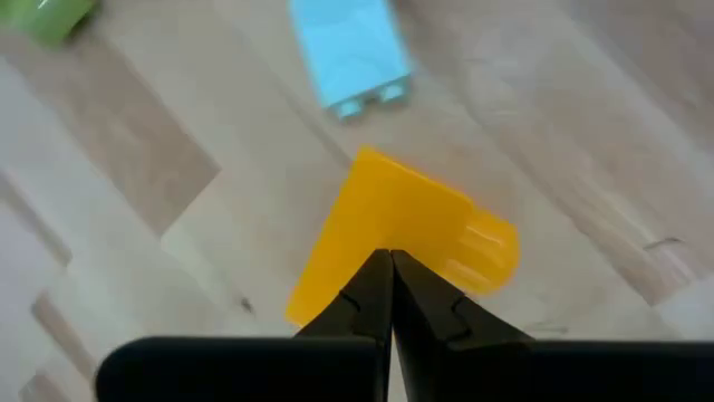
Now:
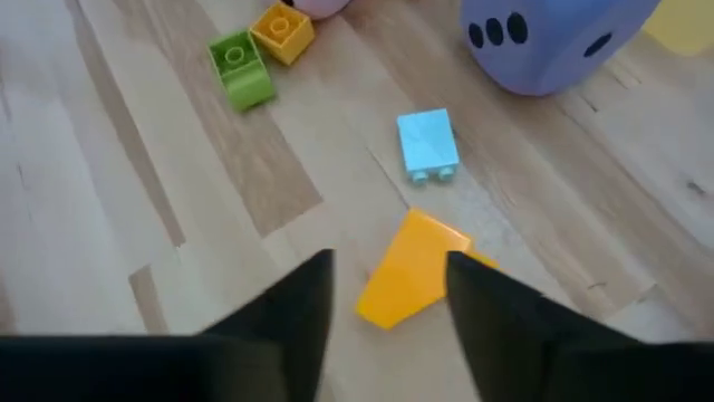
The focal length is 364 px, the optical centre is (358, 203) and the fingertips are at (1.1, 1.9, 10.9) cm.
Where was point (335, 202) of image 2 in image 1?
[236, 169]
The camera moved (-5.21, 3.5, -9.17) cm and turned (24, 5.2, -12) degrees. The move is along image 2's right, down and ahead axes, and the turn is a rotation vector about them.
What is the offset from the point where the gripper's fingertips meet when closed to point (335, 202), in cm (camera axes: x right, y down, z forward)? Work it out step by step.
Same point in image 1: (236, 169)
Lens distortion: small
Without the rotation = (236, 169) rotated by (-24, -5.2, 12) degrees = (186, 295)
Parallax in x = 186 - 335 = -149 px
Pixels from centre = 186 - 358 = -172 px
Depth = (focal length × move right - pixels from centre × move ahead) / parallax = (364 × (-5.21) - (-172) × (-9.17)) / (-149) = (-1896.44 - 1577.24) / (-149) = -3473.68 / (-149) = 23.3 cm
Right of the camera = (x - centre x) × depth / focal length = (335 - 358) × 23.3 / 364 = -1.5 cm
Down from the camera = (y - centre y) × depth / focal length = (202 - 203) × 23.3 / 364 = -0.1 cm
Offset = (right, down, depth) - fingertips = (-1.5, -0.1, 23.3) - (1.1, 1.9, 10.9) = (-2.6, -2.0, 12.4) cm
Would closing now pinch that exact spot? no
